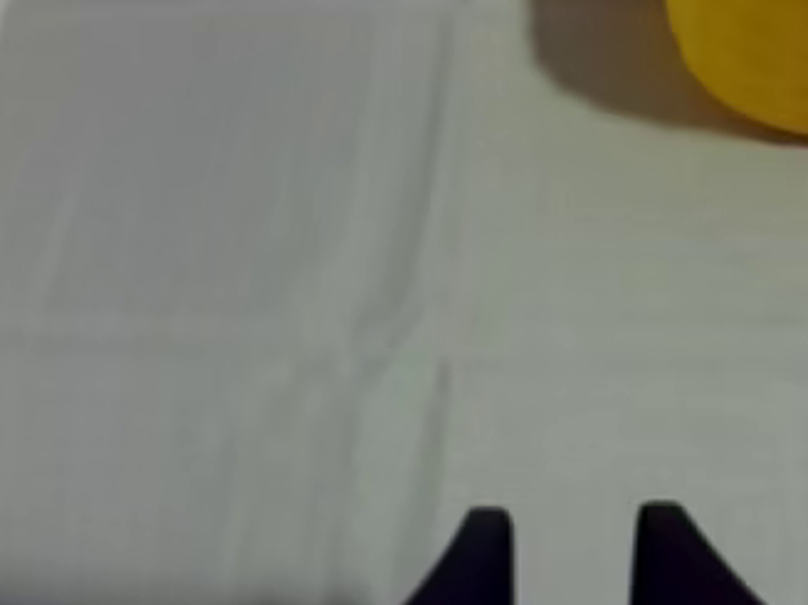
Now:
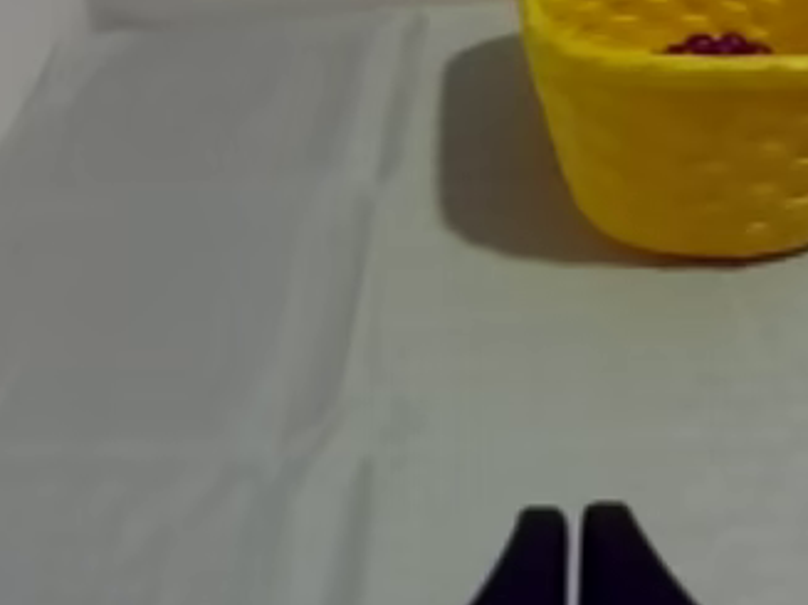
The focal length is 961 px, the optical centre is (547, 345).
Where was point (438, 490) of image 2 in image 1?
[519, 405]
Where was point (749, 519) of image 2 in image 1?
out of view
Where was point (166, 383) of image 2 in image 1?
[232, 252]
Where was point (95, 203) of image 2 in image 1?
[144, 9]
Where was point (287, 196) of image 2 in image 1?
[360, 10]
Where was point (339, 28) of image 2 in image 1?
out of view
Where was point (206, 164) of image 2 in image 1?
out of view
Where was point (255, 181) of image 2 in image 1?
out of view
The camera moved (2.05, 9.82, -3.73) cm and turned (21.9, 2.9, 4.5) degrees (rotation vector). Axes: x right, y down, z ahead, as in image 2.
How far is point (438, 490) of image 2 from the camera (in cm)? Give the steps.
Same point in image 1: (519, 405)
Lens distortion: small
With the camera's turn undone = (519, 405) rotated by (-21.9, -2.9, -4.5) degrees = (485, 808)
Disparity in y = 808 − 490 = 318 px
Pixels from centre = 808 − 345 = 463 px
Depth = (focal length × move down − pixels from centre × move ahead) / disparity = (961 × 9.82 − 463 × (-3.73)) / 318 = (9437.02 − (-1726.99)) / 318 = 11164.01 / 318 = 35.1 cm
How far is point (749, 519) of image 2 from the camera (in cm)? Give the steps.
Same point in image 1: out of view, so can't triangulate
Depth by eye ≈ 34.2 cm
